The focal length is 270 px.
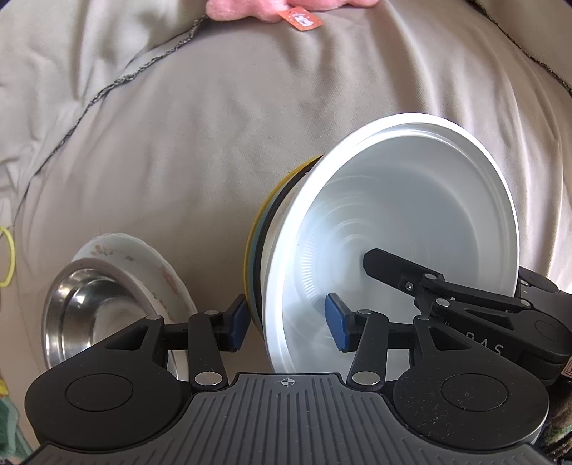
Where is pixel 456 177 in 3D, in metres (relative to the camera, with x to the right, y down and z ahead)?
(0.087, -0.030, 0.114)

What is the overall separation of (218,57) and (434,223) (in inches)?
12.06

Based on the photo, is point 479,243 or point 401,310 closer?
point 479,243

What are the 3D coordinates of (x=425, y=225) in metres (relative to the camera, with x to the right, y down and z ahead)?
(0.081, -0.006, 0.141)

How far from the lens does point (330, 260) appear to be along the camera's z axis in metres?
0.147

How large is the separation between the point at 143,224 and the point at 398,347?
252 mm

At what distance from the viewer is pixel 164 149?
256 mm

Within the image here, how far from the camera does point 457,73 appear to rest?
22.8cm

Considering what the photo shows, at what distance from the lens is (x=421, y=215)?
0.139 m

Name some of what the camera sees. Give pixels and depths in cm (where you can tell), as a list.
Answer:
- floral plate (142, 258): 20.1 cm
- yellow plate (256, 222)
- white bowl (410, 214): 14.2 cm
- steel bowl (89, 311): 20.4 cm

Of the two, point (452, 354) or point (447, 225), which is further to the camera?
point (447, 225)

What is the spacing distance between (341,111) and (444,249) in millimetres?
165

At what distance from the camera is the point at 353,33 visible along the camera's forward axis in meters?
0.253

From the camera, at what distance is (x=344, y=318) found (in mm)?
106

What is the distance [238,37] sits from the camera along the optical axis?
276mm

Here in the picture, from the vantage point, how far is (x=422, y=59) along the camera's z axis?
230 mm

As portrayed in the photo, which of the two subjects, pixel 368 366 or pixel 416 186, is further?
pixel 416 186

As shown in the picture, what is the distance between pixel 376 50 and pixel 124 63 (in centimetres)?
35.6
